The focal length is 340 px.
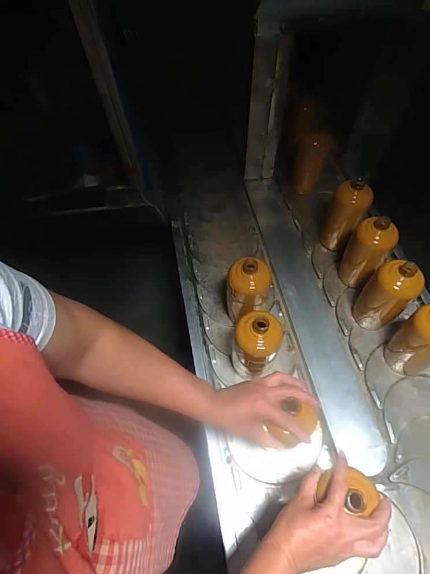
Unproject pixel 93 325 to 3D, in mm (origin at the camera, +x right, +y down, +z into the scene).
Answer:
(-146, 46, 415)

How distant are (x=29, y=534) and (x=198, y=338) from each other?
575mm

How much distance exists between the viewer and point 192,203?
38.47 inches

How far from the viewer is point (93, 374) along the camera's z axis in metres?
0.424

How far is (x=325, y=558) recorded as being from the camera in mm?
402

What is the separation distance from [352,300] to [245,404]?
1.402 ft

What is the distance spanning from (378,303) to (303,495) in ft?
1.351

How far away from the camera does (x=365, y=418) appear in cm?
62.8

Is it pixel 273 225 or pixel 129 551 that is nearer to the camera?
pixel 129 551

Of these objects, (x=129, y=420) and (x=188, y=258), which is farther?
(x=188, y=258)

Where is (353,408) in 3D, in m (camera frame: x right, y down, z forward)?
(0.256, 0.225, 0.633)

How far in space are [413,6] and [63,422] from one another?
930mm

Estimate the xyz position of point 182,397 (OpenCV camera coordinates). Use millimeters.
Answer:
(-45, 151, 469)

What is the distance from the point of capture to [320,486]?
454 mm

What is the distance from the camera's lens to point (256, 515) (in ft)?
1.848

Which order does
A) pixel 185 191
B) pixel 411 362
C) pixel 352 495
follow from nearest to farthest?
pixel 352 495 → pixel 411 362 → pixel 185 191

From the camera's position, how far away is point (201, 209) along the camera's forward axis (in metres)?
0.937

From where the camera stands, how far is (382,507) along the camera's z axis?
0.423 metres

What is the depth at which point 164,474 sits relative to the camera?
546mm

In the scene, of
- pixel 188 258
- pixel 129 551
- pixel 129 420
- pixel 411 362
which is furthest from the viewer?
pixel 188 258

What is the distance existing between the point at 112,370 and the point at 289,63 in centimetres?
70.3

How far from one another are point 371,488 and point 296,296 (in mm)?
400
